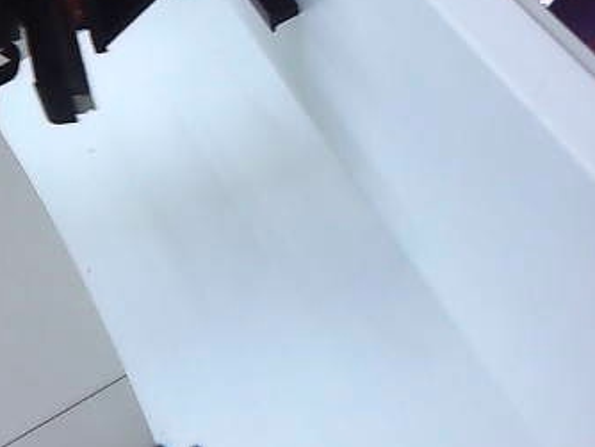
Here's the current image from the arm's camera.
What's the z-distance of the spot at column 250, row 235 from the camera, in m?
0.522
Find the distance between the spot at column 296, row 444 and the camera. I need it in m.
0.461
Tell me the distance between the spot at column 351, row 426 and the spot at column 296, row 444. I need it in m.
0.032
Camera-wise, the spot at column 362, row 45 or the spot at column 13, row 349, which is closer?
spot at column 362, row 45
From the camera, how far is the spot at column 378, row 251, in m?
0.510
If I'm looking through this camera, how far away is the spot at column 351, row 426, in m?
0.463
Check: the spot at column 259, row 246 nearer than 1.3m to camera? Write 1 for yes and 0 for no.
1
Give me the direct distance from the spot at column 250, row 235 to the spot at column 362, row 45. I need it in m.
0.249
